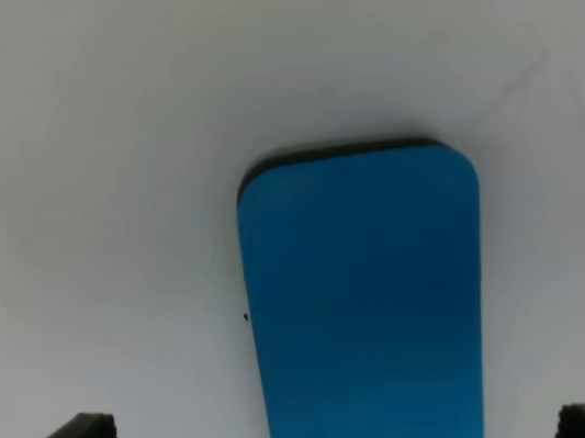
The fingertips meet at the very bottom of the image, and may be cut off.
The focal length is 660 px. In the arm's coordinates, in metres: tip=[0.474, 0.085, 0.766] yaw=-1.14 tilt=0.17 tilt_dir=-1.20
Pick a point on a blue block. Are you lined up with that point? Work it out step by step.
Blue block: at (361, 236)
Spot straight below the gripper: (311, 349)
Gap right in the image: about 0.012 m
Gap up in the image: about 0.026 m
Image right, in the arm's axes = (cos(yaw), sin(yaw)) = (cos(-1.14), sin(-1.14)) = (0.418, -0.909)
Image up, in the arm's axes = (-sin(yaw), cos(yaw)) = (0.909, 0.418)
Move = gap right * image right + gap up * image up = 0.012 * (0.418, -0.909) + 0.026 * (0.909, 0.418) = (0.029, 0.000) m
New position = tip + move = (0.474, 0.085) + (0.029, 0.000) = (0.503, 0.085) m
Distance to move = sqrt(0.029^2 + 0.000^2) = 0.029 m
Lined up (within 0.02 m)? 0.029 >= 0.02, so no
